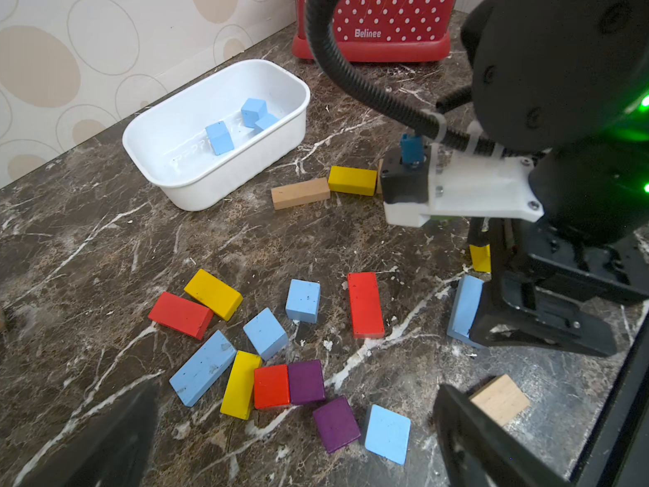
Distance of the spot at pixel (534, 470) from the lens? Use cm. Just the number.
6.7
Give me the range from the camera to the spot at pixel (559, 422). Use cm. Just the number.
25.1
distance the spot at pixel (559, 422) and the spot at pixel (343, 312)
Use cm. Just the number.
19.2
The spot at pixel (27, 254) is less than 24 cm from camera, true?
no
